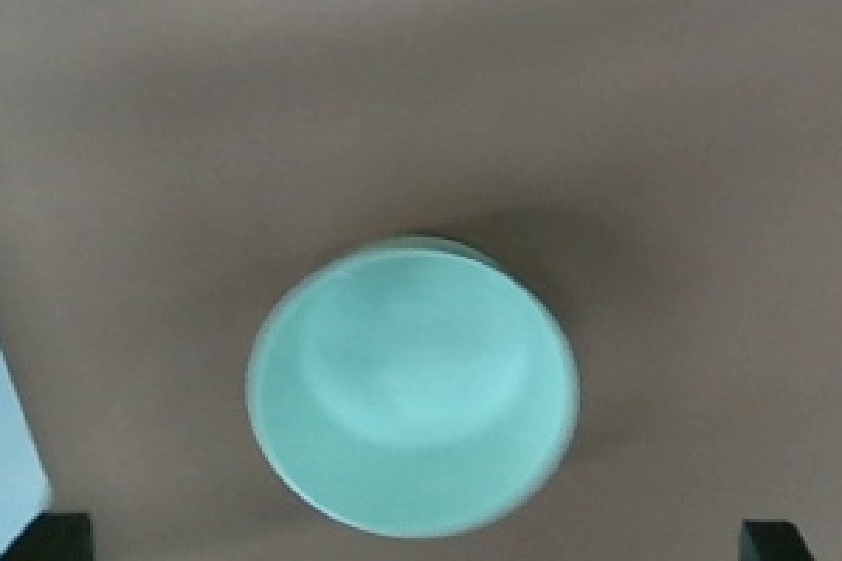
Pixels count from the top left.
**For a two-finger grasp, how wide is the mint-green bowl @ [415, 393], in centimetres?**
The width across the mint-green bowl @ [415, 393] works out to 11.9 cm.

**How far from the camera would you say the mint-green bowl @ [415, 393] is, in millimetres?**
The mint-green bowl @ [415, 393] is at a depth of 454 mm.

